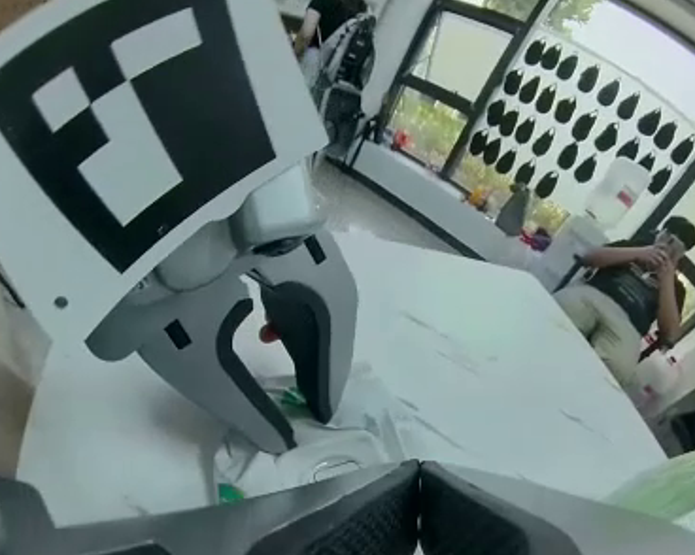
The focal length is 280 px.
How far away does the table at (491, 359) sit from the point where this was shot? Approximately 0.291 m.
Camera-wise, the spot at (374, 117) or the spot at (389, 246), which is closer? The spot at (389, 246).
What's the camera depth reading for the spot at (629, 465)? Approximately 0.193 m.
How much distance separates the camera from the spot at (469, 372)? Approximately 0.267 m.
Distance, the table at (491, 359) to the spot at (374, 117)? Approximately 2.990 m.
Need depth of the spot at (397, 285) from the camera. Approximately 0.347 m.
